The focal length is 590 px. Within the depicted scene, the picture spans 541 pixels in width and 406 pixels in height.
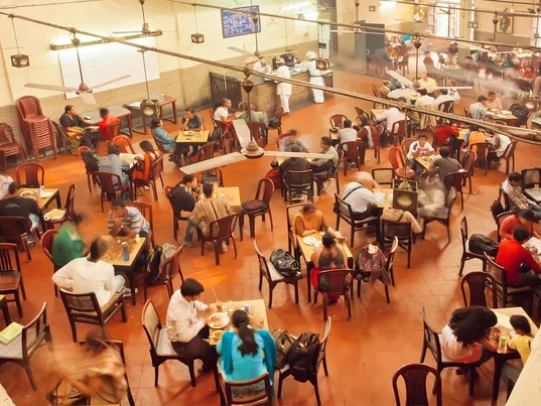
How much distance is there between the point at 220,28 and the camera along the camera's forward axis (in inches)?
606

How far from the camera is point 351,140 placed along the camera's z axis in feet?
35.9

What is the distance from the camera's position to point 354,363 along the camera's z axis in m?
6.40

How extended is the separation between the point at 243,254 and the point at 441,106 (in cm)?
694

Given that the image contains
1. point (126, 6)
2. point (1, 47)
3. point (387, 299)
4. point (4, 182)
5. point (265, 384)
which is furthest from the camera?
point (126, 6)

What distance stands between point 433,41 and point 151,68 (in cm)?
1210

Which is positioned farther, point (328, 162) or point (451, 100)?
point (451, 100)

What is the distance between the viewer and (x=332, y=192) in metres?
10.5

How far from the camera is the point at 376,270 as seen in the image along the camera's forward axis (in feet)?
23.7

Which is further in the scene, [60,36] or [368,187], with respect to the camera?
[60,36]

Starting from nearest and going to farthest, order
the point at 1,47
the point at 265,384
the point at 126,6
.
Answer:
the point at 265,384
the point at 1,47
the point at 126,6

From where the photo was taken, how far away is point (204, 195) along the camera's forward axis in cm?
848

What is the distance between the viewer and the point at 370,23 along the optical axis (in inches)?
762

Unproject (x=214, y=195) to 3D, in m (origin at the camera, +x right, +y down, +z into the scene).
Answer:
(-0.82, -0.10, 8.55)

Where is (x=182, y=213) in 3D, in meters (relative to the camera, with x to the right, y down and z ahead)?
(-1.34, 0.15, 9.02)

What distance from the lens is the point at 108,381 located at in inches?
203

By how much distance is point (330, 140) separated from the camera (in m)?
9.81

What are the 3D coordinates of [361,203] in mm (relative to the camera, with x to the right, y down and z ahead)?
(1289, 0, 8436)

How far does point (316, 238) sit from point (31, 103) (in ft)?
25.0

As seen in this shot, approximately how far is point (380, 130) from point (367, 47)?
8.02 m

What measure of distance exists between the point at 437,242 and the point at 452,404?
10.9 feet

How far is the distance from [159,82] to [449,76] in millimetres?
8480

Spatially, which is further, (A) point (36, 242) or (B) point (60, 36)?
(B) point (60, 36)
